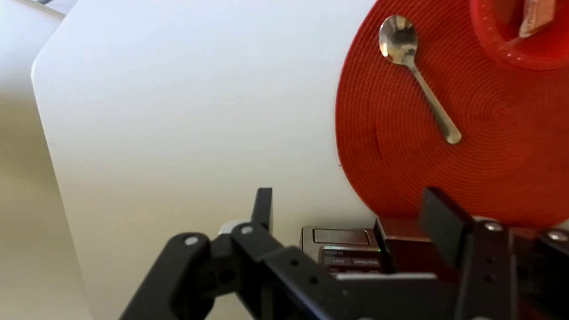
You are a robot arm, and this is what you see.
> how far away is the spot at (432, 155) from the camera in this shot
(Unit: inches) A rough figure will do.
15 inches
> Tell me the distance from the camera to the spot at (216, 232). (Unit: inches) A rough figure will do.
18 inches
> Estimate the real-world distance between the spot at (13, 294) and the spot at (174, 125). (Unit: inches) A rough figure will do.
18 inches
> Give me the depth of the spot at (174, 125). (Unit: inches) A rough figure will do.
15 inches
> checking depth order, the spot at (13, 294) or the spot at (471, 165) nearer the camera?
the spot at (471, 165)
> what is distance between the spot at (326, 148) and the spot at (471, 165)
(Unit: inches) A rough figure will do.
7 inches
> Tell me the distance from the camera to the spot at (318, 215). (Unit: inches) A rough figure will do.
17 inches
